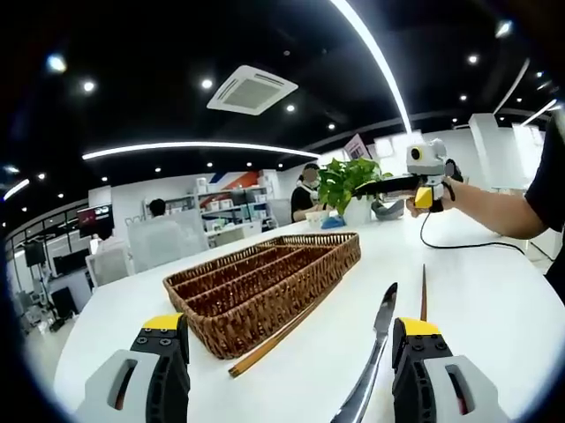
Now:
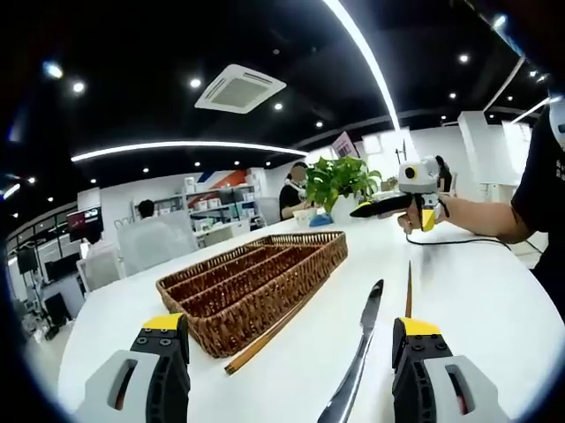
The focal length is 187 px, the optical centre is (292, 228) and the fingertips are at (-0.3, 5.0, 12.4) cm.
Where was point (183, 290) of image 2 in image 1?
[190, 288]
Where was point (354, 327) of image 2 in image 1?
[367, 332]
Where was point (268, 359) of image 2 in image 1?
[276, 362]
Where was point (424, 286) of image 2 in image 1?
[438, 290]
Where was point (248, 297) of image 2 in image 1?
[257, 297]
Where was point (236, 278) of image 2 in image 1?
[245, 278]
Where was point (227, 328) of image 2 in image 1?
[233, 329]
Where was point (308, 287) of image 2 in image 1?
[320, 289]
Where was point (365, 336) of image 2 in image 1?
[378, 341]
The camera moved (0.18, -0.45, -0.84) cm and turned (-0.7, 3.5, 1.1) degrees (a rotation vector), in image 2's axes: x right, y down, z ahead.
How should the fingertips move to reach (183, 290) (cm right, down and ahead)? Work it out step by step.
Match in image 1: (190, 288)
Lens distortion: too large to triangulate
Depth by eye ≈ 27.0 cm
Right of the camera ≈ -18.9 cm
Down from the camera ≈ 10.7 cm
From the fingertips = (right, down, depth) - fingertips = (-18.9, 10.7, 27.0) - (-0.3, 5.0, 12.4) = (-18.6, 5.7, 14.6) cm
Would closing now pinch that exact spot? no
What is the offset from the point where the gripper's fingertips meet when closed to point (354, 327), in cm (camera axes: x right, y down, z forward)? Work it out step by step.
Match in image 1: (367, 332)
Lens distortion: too large to triangulate
Depth by eye ≈ 16.8 cm
Right of the camera ≈ 6.5 cm
Down from the camera ≈ 10.4 cm
From the fingertips = (right, down, depth) - fingertips = (6.5, 10.4, 16.8) - (-0.3, 5.0, 12.4) = (6.8, 5.4, 4.4) cm
Would closing now pinch that exact spot? no
